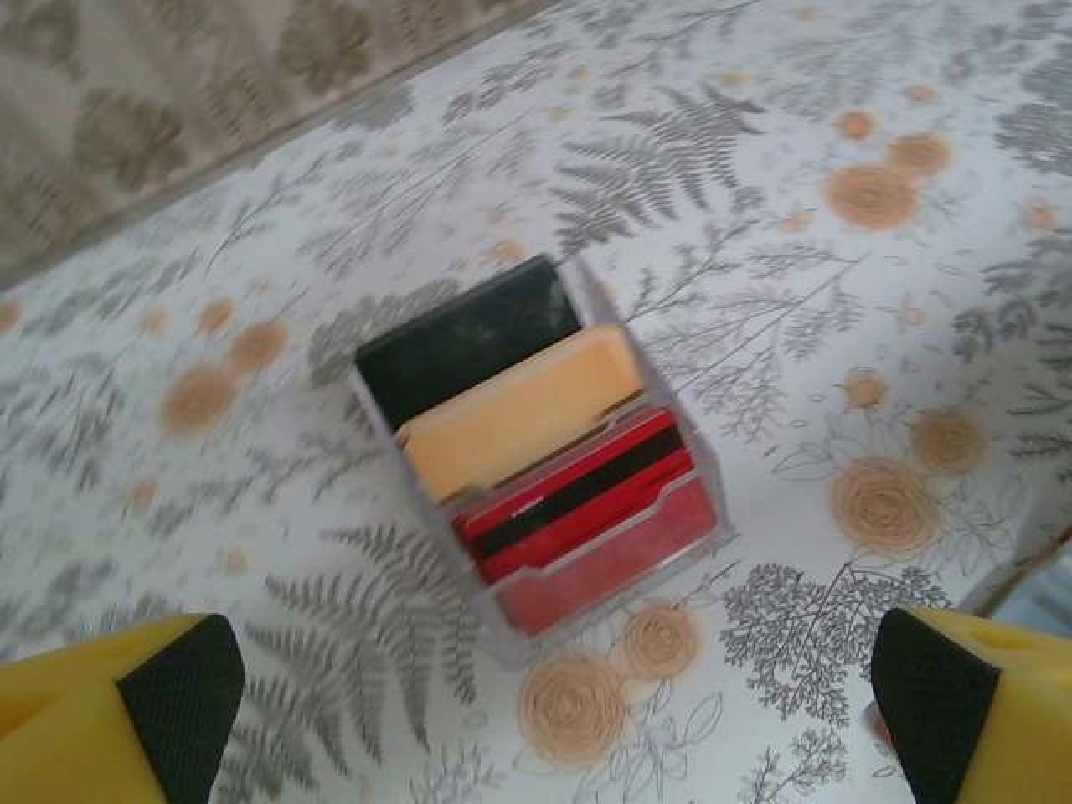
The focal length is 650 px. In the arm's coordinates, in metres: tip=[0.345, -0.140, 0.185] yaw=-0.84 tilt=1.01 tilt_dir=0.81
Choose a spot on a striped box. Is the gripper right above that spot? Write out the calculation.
Striped box: pixel (603, 561)
Spot straight below the gripper: (614, 738)
Gap right in the picture: about 0.002 m
Gap up in the picture: about 0.056 m
Picture right, in the arm's axes = (cos(yaw), sin(yaw)) = (cos(-0.84), sin(-0.84)) = (0.667, -0.745)
Picture up, in the arm's axes = (-sin(yaw), cos(yaw)) = (0.745, 0.667)
Move = gap right * picture right + gap up * picture up = 0.002 * (0.667, -0.745) + 0.056 * (0.745, 0.667) = (0.043, 0.036) m
Goal = tip + move = (0.345, -0.140) + (0.043, 0.036) = (0.388, -0.104) m
Length of the move = sqrt(0.043^2 + 0.036^2) = 0.056 m
Lined up (within 0.02 m)? 0.056 >= 0.02, so no
